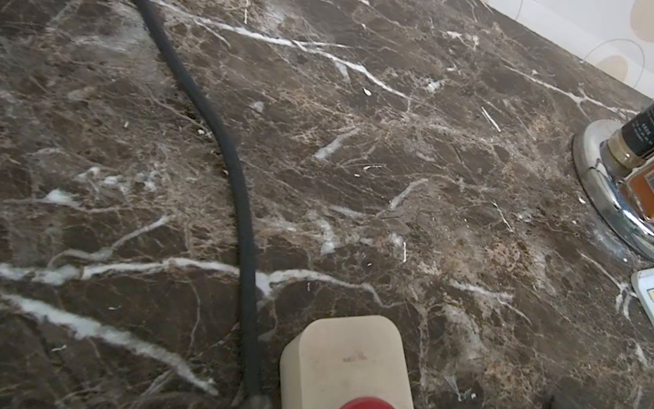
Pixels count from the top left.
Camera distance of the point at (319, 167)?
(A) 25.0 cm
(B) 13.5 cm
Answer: A
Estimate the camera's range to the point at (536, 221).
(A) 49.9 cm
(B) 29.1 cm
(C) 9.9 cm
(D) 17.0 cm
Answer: B
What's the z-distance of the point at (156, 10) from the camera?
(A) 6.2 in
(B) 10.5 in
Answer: B
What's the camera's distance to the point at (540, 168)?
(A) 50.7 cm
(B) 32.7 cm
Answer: B
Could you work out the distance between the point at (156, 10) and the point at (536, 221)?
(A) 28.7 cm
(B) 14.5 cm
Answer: A
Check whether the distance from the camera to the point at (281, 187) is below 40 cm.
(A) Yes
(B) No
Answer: A
